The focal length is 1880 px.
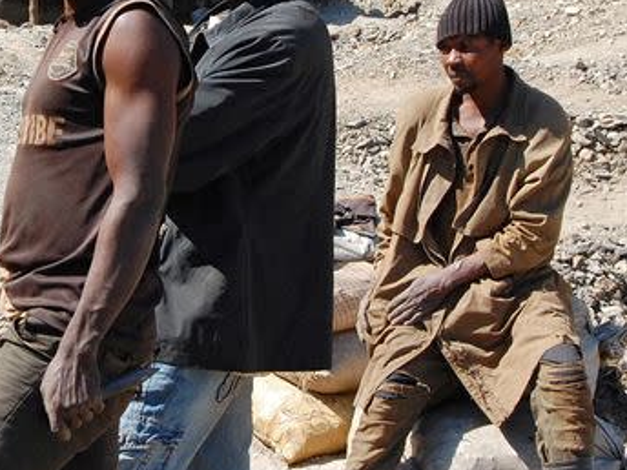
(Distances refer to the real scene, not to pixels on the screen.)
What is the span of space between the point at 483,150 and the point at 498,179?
8 cm

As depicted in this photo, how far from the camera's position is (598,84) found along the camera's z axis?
11.1 m

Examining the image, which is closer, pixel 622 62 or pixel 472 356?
pixel 472 356

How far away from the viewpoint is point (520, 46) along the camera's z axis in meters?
12.6

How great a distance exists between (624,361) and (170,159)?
4.64 metres

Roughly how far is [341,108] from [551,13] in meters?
2.85

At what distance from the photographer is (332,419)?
5.35 m

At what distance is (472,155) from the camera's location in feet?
14.9

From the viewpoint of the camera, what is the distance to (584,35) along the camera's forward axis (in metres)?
12.5

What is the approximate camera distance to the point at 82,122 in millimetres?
2940

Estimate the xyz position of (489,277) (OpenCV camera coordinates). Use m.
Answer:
(0.42, 0.10, 4.52)

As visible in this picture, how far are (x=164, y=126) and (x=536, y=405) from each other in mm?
1790

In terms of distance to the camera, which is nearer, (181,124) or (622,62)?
(181,124)

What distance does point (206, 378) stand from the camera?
132 inches

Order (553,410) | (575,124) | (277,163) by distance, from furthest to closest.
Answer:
(575,124)
(553,410)
(277,163)

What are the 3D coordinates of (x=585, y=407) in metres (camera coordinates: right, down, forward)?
(0.62, 0.39, 4.37)

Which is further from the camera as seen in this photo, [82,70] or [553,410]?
[553,410]

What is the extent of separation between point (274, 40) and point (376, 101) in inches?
306

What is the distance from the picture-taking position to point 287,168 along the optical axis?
3.43 metres

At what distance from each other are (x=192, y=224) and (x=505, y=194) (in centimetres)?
132

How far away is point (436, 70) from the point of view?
39.2 ft

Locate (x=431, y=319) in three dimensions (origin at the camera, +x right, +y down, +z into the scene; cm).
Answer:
(28, 20, 456)

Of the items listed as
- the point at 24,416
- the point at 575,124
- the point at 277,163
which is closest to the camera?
the point at 24,416
